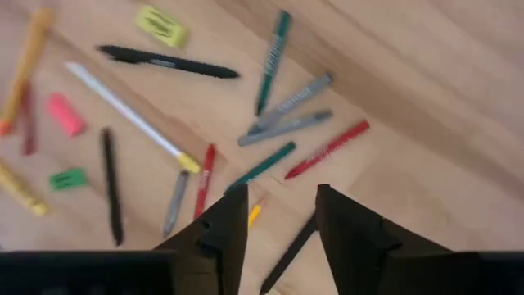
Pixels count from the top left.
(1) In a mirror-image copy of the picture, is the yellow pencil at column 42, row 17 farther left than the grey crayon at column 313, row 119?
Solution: no
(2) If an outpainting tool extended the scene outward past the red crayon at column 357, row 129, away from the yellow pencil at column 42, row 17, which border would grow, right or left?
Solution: right
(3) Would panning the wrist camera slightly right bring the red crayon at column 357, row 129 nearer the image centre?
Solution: yes
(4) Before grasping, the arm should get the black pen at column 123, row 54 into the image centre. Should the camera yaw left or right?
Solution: left
